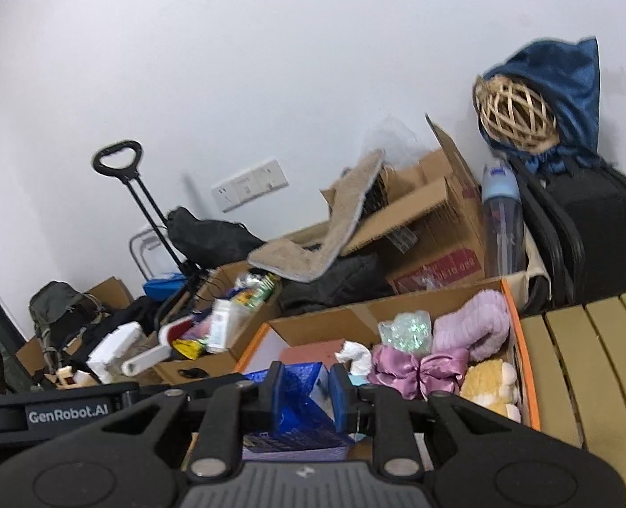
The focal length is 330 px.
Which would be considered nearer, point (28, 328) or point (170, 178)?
point (170, 178)

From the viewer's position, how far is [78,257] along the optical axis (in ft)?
4.45

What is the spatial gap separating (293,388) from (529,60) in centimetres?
79.8

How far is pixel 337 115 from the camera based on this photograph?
840mm

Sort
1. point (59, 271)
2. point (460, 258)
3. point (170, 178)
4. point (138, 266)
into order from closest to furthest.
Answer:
1. point (460, 258)
2. point (170, 178)
3. point (138, 266)
4. point (59, 271)

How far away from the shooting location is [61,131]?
1041 mm

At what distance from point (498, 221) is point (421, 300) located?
0.21 m

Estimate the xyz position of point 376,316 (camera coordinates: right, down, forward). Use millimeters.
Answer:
(80, 78, 403)

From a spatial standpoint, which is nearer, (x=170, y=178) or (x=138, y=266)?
(x=170, y=178)

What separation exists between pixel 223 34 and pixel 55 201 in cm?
114.3

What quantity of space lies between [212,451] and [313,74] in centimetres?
91.1

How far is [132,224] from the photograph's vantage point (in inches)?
46.57

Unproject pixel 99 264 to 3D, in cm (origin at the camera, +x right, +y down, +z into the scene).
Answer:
(-102.0, 2.3, 134.0)

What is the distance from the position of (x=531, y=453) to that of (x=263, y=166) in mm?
986

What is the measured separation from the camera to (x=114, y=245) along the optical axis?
126.0 cm

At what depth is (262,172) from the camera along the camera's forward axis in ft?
3.19

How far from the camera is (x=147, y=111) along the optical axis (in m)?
0.94

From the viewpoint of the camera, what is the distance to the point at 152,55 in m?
0.84

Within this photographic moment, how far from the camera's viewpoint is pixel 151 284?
1159 mm

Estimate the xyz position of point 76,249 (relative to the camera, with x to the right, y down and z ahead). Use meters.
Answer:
(-1.168, -0.061, 1.331)

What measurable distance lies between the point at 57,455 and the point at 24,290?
2024mm

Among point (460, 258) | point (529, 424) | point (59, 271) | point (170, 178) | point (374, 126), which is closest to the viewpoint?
point (529, 424)

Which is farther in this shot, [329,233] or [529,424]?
[329,233]
